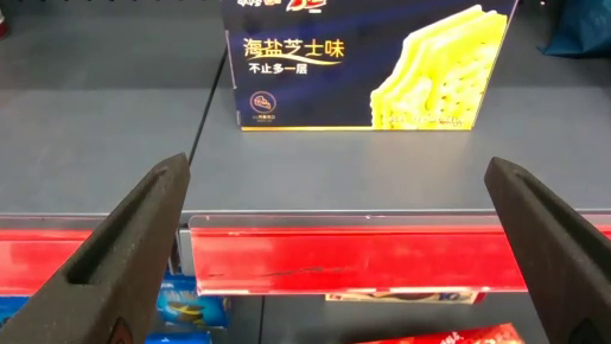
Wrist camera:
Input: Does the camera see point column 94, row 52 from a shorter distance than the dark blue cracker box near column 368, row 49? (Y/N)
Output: N
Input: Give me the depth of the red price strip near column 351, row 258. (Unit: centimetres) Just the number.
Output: 22.6
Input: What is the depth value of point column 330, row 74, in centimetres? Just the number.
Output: 25.6
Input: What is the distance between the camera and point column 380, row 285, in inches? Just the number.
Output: 9.2
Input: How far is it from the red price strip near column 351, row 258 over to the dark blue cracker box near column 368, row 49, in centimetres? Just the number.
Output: 12.9
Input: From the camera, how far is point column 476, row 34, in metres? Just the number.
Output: 0.237
